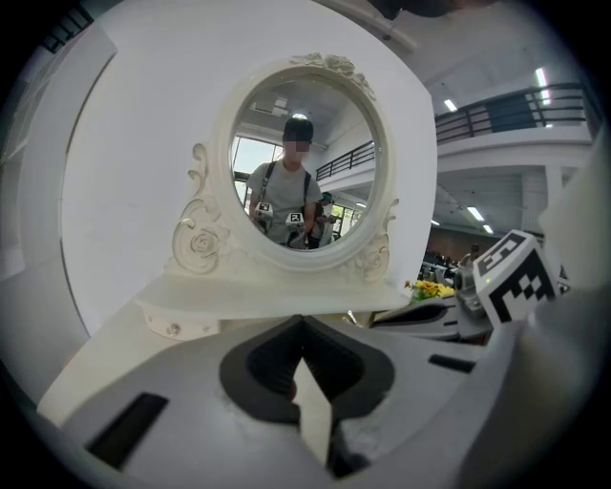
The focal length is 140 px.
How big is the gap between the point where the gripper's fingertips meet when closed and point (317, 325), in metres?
0.021

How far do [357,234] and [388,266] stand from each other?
21.2cm

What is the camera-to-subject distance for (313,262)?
385 mm

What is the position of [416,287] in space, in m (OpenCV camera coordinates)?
(0.399, 0.151, 0.422)

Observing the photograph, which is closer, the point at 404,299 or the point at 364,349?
the point at 364,349

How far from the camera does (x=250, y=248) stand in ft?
1.086

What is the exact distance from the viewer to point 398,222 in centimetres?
47.6

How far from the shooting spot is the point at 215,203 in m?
0.285

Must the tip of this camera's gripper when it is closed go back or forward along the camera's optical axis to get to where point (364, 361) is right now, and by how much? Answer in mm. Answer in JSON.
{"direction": "back", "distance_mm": 64}

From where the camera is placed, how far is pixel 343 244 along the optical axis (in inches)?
16.26

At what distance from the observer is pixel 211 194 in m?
0.278

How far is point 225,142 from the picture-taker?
0.257m

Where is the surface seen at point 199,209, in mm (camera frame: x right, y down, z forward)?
(-237, -79, 279)

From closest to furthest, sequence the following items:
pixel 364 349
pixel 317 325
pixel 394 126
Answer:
pixel 364 349 → pixel 317 325 → pixel 394 126

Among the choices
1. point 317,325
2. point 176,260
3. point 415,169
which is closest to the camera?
point 317,325

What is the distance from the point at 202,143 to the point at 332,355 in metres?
0.410

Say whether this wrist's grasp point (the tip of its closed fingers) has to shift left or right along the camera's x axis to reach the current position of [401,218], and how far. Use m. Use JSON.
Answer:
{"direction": "right", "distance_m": 0.362}

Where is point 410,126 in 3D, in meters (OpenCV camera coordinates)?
(0.446, -0.496, 0.418)

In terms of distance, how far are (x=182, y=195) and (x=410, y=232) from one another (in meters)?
0.770

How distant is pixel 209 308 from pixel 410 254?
0.736m

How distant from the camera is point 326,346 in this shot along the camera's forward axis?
0.227ft

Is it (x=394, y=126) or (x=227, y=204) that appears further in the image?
(x=394, y=126)

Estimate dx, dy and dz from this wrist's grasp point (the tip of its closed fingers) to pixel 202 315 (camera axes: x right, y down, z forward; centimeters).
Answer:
(-19.4, 7.8, 10.8)

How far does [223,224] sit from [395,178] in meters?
0.538

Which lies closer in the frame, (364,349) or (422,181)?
(364,349)

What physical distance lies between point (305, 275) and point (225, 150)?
0.371m

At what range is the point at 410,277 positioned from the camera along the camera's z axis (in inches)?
23.88
